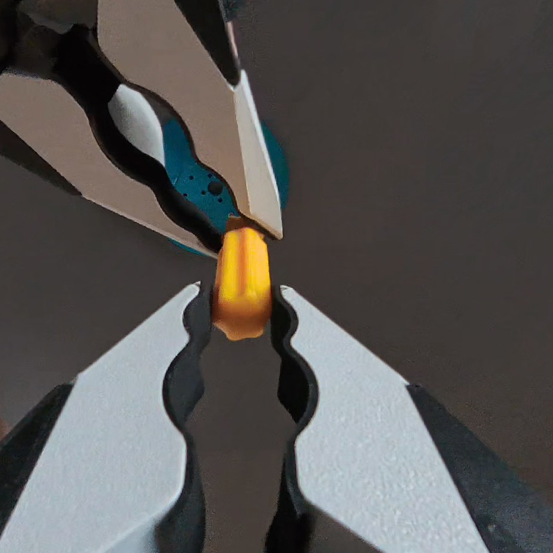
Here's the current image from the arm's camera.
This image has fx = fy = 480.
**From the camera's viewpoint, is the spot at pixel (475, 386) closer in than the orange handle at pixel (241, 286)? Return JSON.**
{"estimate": false}

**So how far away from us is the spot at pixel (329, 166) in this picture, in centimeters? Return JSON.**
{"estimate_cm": 27.2}

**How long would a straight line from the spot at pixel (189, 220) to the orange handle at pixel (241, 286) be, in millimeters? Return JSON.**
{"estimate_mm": 52}

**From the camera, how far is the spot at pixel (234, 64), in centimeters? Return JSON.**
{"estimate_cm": 14.2}

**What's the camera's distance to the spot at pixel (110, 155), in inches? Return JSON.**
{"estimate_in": 6.3}

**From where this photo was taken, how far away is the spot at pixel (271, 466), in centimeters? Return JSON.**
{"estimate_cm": 35.6}

